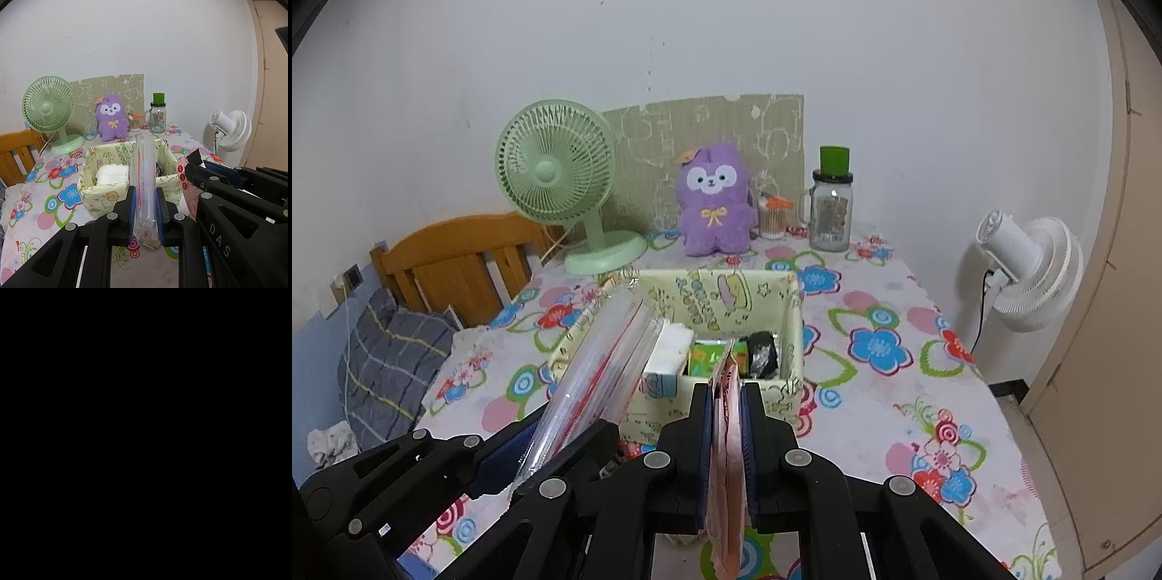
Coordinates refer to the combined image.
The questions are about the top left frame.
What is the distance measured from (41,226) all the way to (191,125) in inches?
35.41

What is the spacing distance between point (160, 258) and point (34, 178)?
456mm

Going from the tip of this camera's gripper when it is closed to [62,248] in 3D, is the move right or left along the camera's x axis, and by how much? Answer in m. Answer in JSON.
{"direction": "left", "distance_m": 0.039}

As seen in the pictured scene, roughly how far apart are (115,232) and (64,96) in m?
0.467

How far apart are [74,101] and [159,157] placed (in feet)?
1.158

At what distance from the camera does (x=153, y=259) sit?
0.555 feet

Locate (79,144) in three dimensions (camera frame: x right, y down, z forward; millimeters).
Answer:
(-281, -2, 549)

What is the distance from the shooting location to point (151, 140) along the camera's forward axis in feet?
0.451

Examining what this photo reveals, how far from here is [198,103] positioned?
79.7 centimetres

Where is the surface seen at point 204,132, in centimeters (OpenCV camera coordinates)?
(43.0, -9.2, 90.7)

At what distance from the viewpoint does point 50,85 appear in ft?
1.141

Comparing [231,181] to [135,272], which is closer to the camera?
[231,181]

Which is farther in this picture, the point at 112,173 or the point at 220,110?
the point at 220,110

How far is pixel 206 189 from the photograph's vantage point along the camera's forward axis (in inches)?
3.29

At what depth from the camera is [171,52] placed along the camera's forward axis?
613 millimetres

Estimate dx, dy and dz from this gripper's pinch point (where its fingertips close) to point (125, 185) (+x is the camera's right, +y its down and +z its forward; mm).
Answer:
(-30, 22, 83)

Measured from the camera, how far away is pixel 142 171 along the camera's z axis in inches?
4.47

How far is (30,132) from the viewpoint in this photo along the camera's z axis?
0.520 m

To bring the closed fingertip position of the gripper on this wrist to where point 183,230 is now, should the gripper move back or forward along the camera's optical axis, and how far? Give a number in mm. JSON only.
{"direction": "back", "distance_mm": 69}

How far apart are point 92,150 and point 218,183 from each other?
305 mm

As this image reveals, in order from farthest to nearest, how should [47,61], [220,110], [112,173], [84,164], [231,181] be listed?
[220,110], [47,61], [112,173], [84,164], [231,181]

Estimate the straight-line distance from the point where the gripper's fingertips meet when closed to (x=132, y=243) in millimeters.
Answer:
155

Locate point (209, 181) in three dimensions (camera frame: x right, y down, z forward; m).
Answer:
(0.046, 0.026, 0.085)

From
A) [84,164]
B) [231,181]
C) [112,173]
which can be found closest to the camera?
[231,181]

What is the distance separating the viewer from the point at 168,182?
8.97 inches

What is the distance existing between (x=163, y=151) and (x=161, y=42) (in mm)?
613

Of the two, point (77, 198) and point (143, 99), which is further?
point (143, 99)
